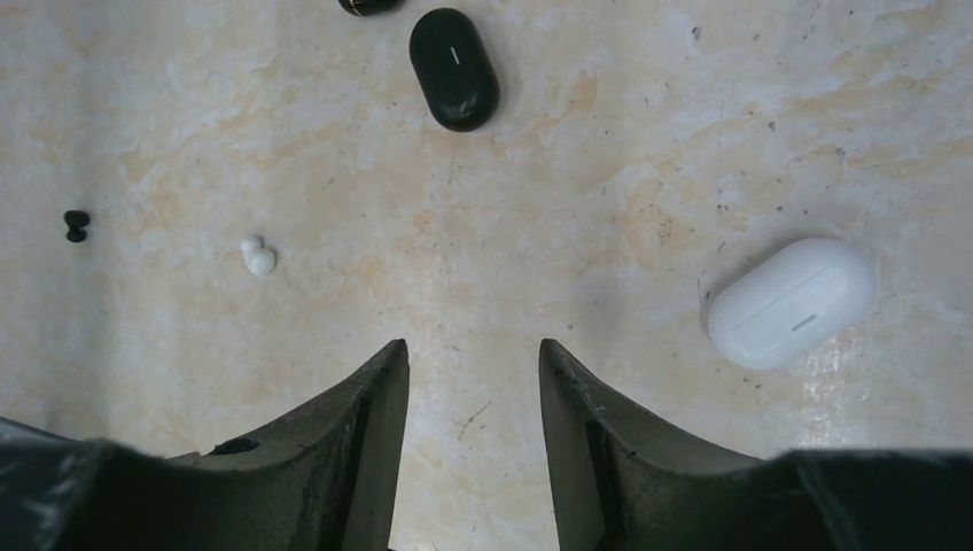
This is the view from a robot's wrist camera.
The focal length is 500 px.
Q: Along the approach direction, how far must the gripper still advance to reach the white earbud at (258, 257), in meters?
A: 0.141
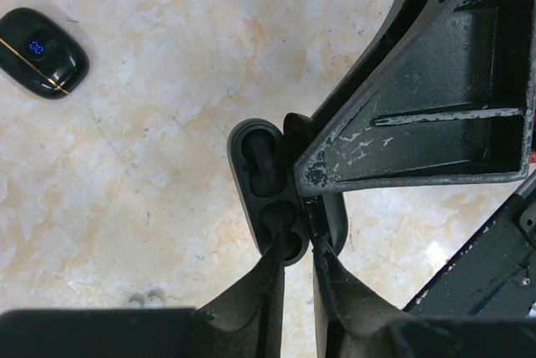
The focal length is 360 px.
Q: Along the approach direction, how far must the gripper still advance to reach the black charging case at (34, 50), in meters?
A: 0.135
